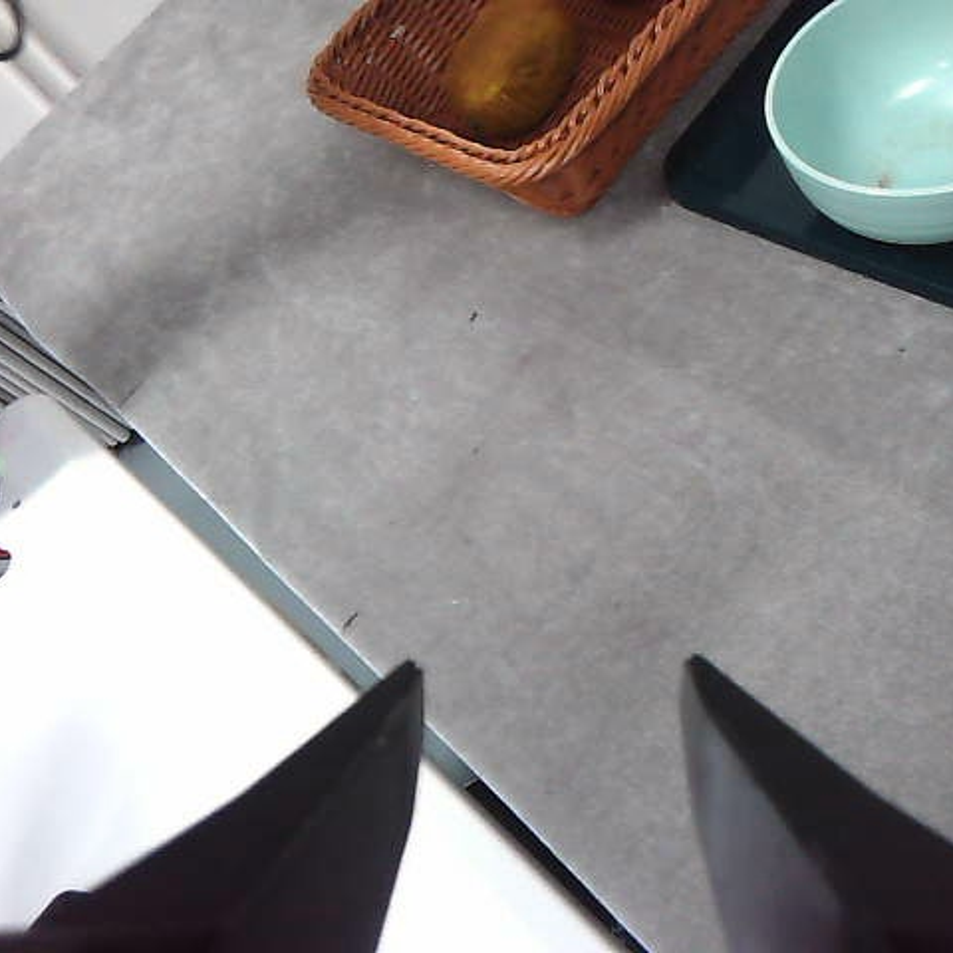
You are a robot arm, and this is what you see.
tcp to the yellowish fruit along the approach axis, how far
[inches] 14.7 in
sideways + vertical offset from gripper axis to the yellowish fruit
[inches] 0.7 in left, 3.9 in up
